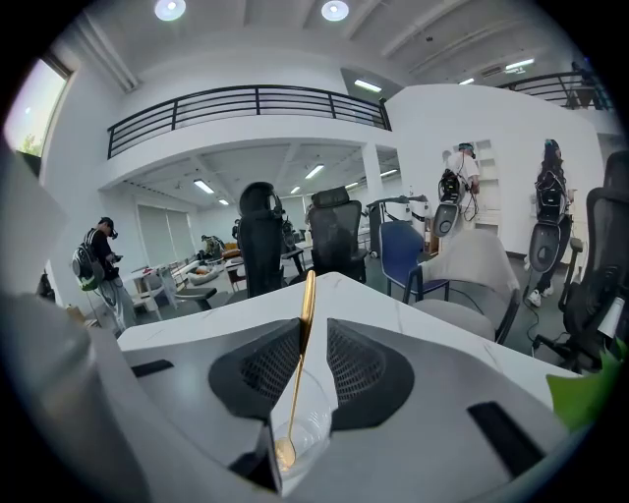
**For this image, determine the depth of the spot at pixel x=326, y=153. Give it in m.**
3.42 m

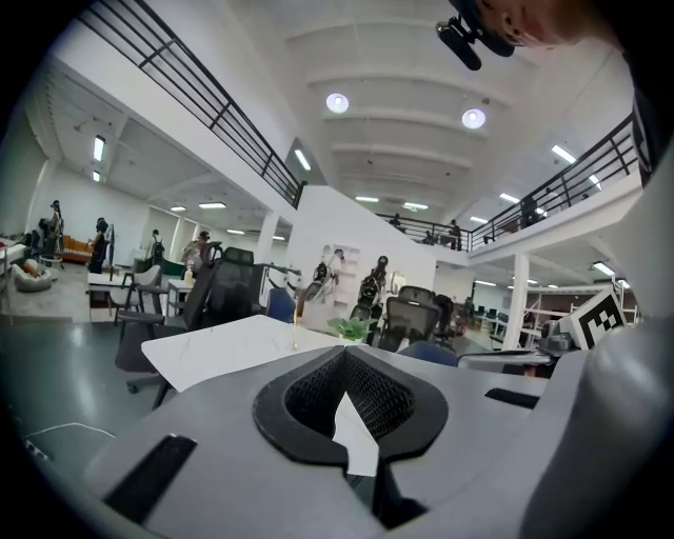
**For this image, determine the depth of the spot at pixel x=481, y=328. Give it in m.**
5.06 m

